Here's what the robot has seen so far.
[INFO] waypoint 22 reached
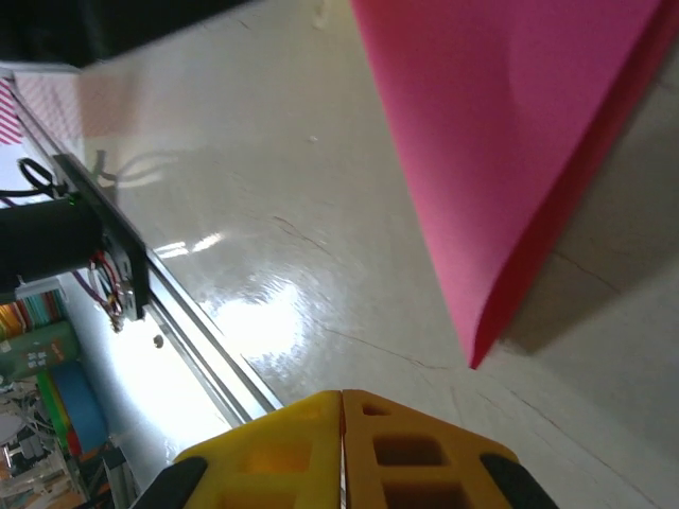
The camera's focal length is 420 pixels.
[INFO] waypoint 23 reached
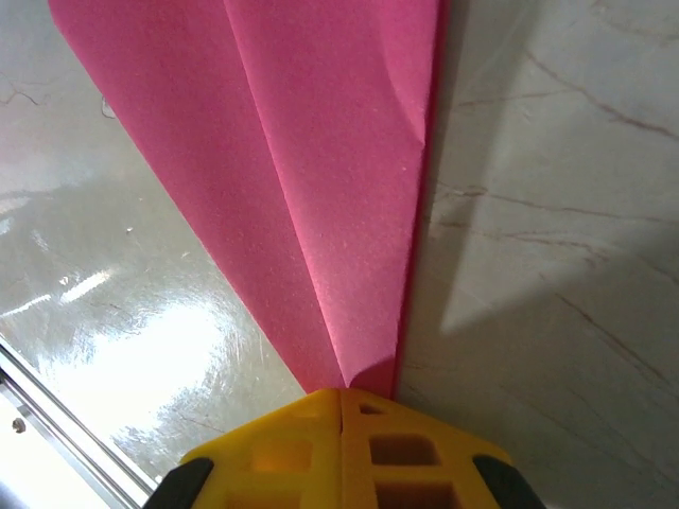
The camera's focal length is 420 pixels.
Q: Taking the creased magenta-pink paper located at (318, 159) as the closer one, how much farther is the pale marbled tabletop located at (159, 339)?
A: 60 mm.
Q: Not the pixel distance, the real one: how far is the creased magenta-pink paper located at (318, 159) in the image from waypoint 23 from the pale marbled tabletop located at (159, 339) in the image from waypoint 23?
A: 91 mm.
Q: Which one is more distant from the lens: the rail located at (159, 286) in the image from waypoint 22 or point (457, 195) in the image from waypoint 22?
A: The rail located at (159, 286) in the image from waypoint 22.
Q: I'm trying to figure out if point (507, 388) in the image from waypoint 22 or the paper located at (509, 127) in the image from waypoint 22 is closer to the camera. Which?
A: The paper located at (509, 127) in the image from waypoint 22.
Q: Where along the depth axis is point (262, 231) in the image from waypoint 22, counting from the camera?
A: 171 mm.
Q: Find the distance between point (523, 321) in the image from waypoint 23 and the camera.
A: 65 mm.
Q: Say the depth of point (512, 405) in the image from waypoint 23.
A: 72 mm.
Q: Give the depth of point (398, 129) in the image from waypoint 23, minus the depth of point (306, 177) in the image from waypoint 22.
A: -77 mm.
